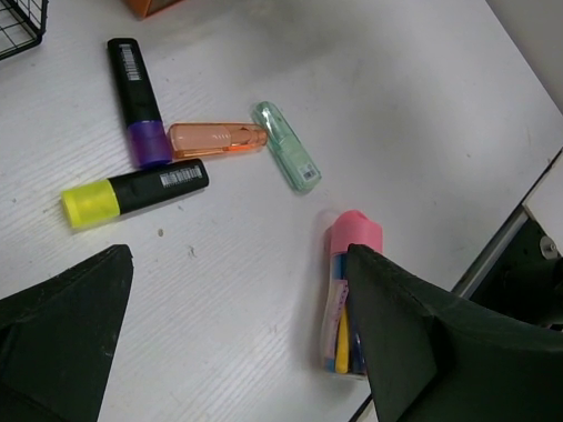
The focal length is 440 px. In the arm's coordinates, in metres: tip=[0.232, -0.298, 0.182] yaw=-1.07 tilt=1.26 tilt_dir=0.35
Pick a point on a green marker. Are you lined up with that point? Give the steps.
Green marker: pixel (287, 147)
Where the gripper would land if lowered straight down: (141, 305)
Gap right in the picture ≈ 0.108 m
Gap up in the picture ≈ 0.136 m
Picture right, in the arm's axes = (cos(yaw), sin(yaw)) = (cos(-1.07), sin(-1.07)) = (0.480, -0.877)
Picture up, in the arm's axes = (-sin(yaw), cos(yaw)) = (0.877, 0.480)
Move = gap right × picture right + gap up × picture up = 0.108 × (0.480, -0.877) + 0.136 × (0.877, 0.480) = (0.171, -0.029) m
New position = tip + move = (0.232, -0.298) + (0.171, -0.029) = (0.403, -0.327) m
Distance to move = √(0.171² + (-0.029)²) = 0.173 m
Lined up (within 0.02 m)? 0.173 ≥ 0.02, so no
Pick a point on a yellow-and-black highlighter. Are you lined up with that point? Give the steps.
Yellow-and-black highlighter: pixel (133, 191)
Where the gripper would land if lowered straight down: (141, 305)
Gap right in the picture ≈ -0.015 m
Gap up in the picture ≈ 0.075 m
Picture right, in the arm's axes = (cos(yaw), sin(yaw)) = (cos(-1.07), sin(-1.07)) = (0.480, -0.877)
Picture up, in the arm's axes = (-sin(yaw), cos(yaw)) = (0.877, 0.480)
Move = gap right × picture right + gap up × picture up = -0.015 × (0.480, -0.877) + 0.075 × (0.877, 0.480) = (0.059, 0.049) m
New position = tip + move = (0.232, -0.298) + (0.059, 0.049) = (0.291, -0.249) m
Distance to move = √(0.059² + 0.049²) = 0.077 m
Lined up (within 0.02 m)? 0.077 ≥ 0.02, so no
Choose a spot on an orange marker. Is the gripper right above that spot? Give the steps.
Orange marker: pixel (217, 138)
Where the gripper would land if lowered straight down: (141, 305)
Gap right in the picture ≈ 0.045 m
Gap up in the picture ≈ 0.129 m
Picture right, in the arm's axes = (cos(yaw), sin(yaw)) = (cos(-1.07), sin(-1.07)) = (0.480, -0.877)
Picture up, in the arm's axes = (-sin(yaw), cos(yaw)) = (0.877, 0.480)
Move = gap right × picture right + gap up × picture up = 0.045 × (0.480, -0.877) + 0.129 × (0.877, 0.480) = (0.135, 0.022) m
New position = tip + move = (0.232, -0.298) + (0.135, 0.022) = (0.367, -0.276) m
Distance to move = √(0.135² + 0.022²) = 0.137 m
Lined up (within 0.02 m)? 0.137 ≥ 0.02, so no
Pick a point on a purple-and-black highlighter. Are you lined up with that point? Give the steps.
Purple-and-black highlighter: pixel (139, 100)
Where the gripper would land if lowered straight down: (141, 305)
Gap right in the picture ≈ -0.017 m
Gap up in the picture ≈ 0.145 m
Picture right, in the arm's axes = (cos(yaw), sin(yaw)) = (cos(-1.07), sin(-1.07)) = (0.480, -0.877)
Picture up, in the arm's axes = (-sin(yaw), cos(yaw)) = (0.877, 0.480)
Move = gap right × picture right + gap up × picture up = -0.017 × (0.480, -0.877) + 0.145 × (0.877, 0.480) = (0.119, 0.085) m
New position = tip + move = (0.232, -0.298) + (0.119, 0.085) = (0.351, -0.213) m
Distance to move = √(0.119² + 0.085²) = 0.146 m
Lined up (within 0.02 m)? 0.146 ≥ 0.02, so no
